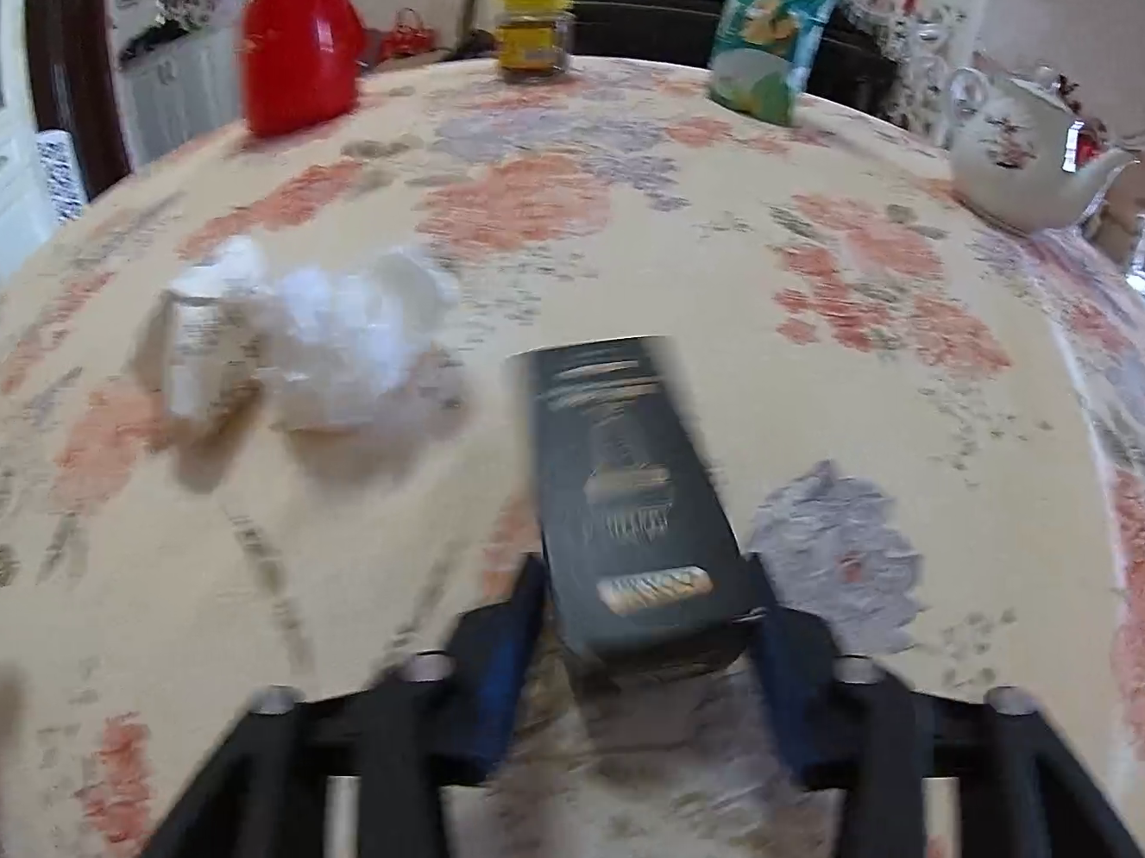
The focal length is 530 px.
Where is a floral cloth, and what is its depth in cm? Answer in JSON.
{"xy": [965, 447], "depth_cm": 19.1}
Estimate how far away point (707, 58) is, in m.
1.747
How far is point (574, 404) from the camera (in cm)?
12.8
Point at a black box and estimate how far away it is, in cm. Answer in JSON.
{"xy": [649, 575], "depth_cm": 9.9}
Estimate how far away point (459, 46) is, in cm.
178.5
